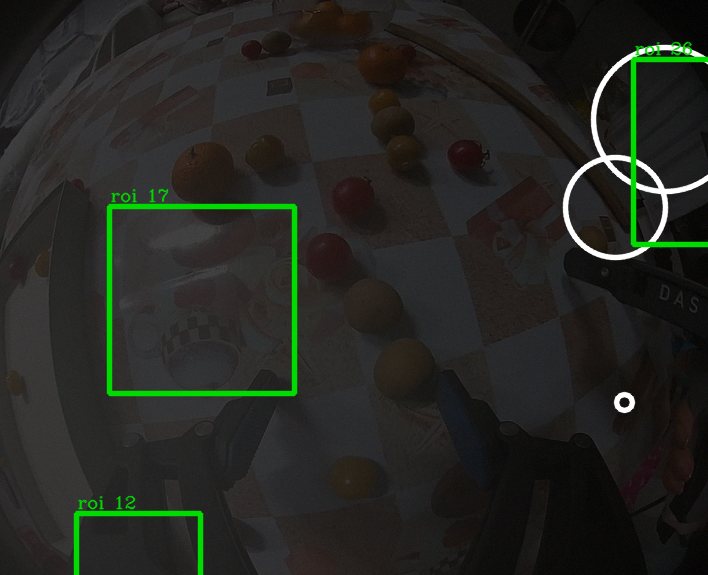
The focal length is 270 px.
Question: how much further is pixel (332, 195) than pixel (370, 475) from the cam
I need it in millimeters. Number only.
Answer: 26

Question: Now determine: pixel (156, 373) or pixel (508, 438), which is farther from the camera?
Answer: pixel (156, 373)

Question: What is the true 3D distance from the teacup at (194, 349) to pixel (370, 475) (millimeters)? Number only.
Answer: 104

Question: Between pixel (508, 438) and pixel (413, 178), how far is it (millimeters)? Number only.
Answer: 142

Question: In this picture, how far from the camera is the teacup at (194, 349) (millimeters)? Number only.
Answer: 120

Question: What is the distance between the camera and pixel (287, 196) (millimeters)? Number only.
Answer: 140

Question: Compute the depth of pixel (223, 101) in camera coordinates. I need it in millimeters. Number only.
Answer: 152

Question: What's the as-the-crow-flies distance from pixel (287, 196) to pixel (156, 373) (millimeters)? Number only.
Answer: 122

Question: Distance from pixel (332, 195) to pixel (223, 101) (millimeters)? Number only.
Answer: 141

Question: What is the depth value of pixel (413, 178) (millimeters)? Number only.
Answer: 149

